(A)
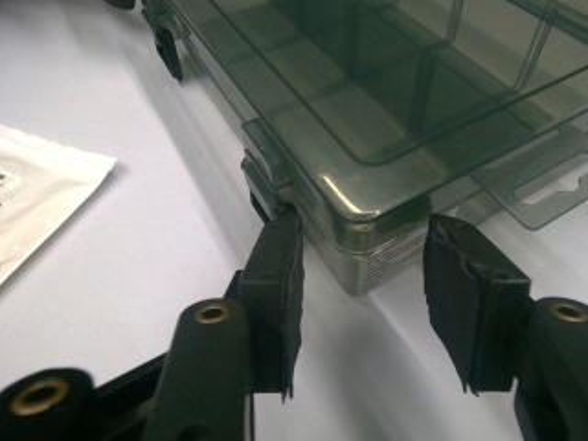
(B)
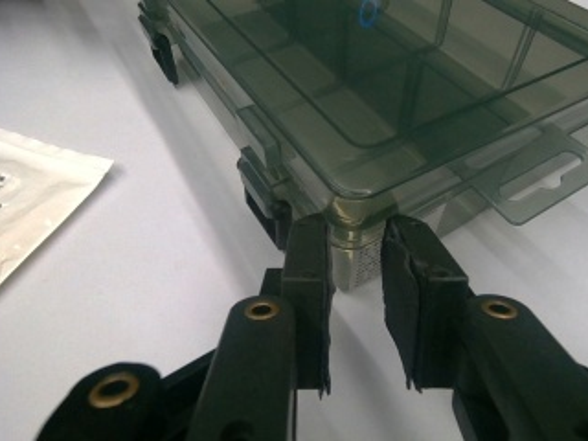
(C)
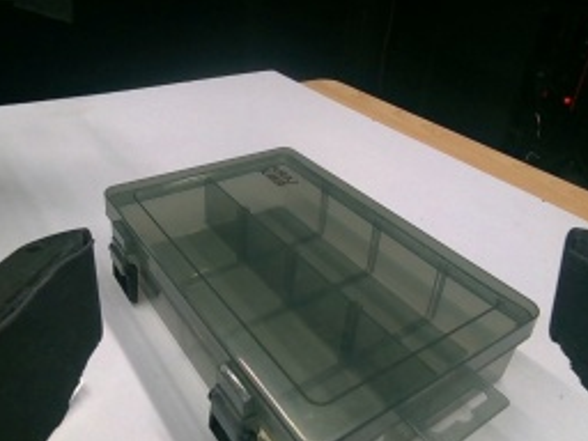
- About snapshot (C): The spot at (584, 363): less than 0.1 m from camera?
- yep
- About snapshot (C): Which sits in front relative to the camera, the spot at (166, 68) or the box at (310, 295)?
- The box at (310, 295) is nearer the lens.
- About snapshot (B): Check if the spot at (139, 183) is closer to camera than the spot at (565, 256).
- nope
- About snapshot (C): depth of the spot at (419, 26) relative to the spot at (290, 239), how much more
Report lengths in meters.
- The spot at (419, 26) is 1.07 m farther back.
